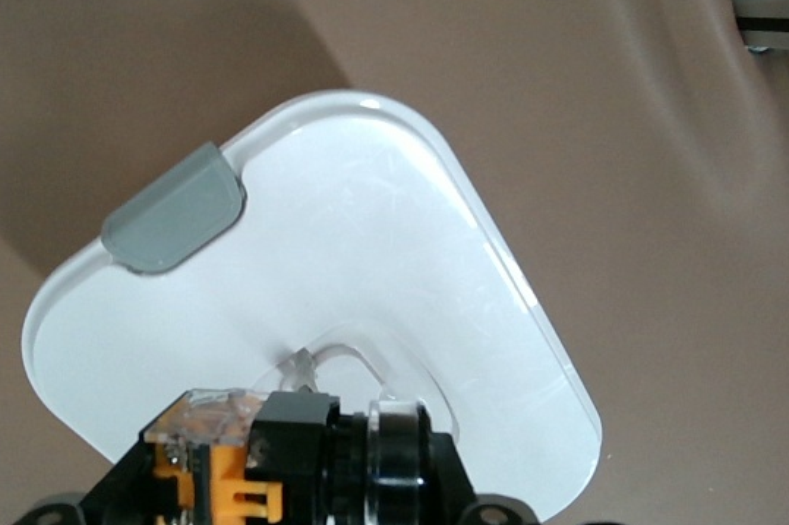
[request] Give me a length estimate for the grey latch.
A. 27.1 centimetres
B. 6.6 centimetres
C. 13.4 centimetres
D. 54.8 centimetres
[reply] B. 6.6 centimetres
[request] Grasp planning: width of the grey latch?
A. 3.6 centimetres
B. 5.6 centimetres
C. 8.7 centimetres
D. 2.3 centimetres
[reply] A. 3.6 centimetres
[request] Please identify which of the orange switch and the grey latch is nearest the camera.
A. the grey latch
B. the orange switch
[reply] B. the orange switch
